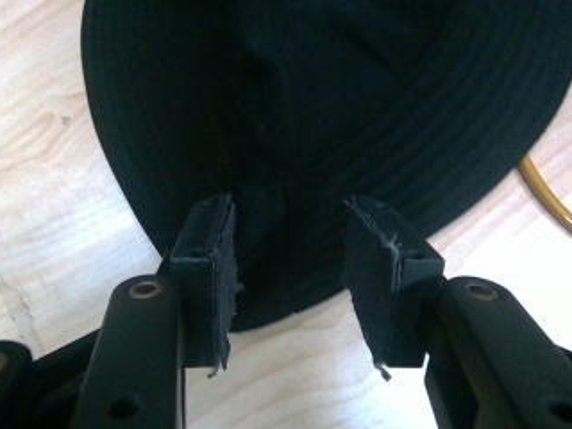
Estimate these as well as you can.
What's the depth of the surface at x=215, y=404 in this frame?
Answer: Around 164 millimetres.
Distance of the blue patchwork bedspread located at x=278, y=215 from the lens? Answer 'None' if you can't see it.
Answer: None
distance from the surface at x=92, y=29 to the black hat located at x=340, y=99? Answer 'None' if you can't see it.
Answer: Best guess: 134 millimetres.
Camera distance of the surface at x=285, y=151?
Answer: Its depth is about 171 millimetres.
